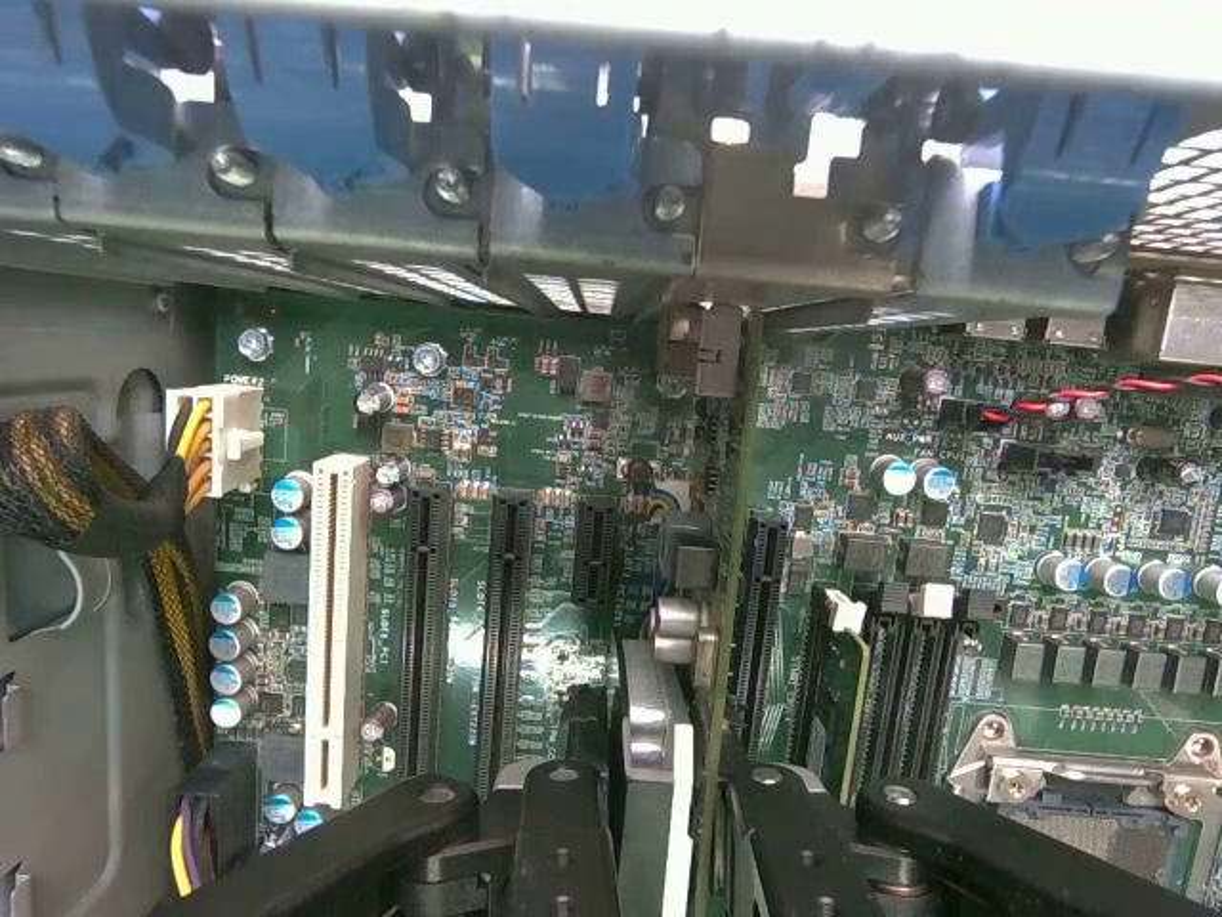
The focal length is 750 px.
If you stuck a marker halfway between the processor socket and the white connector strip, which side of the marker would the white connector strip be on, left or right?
Left
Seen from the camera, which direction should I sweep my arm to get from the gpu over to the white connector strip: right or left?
Left
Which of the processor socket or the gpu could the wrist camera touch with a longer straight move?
The processor socket
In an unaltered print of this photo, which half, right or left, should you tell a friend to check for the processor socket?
Right
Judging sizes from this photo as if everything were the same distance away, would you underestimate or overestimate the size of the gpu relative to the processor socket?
Overestimate
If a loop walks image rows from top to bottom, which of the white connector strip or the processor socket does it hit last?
The processor socket
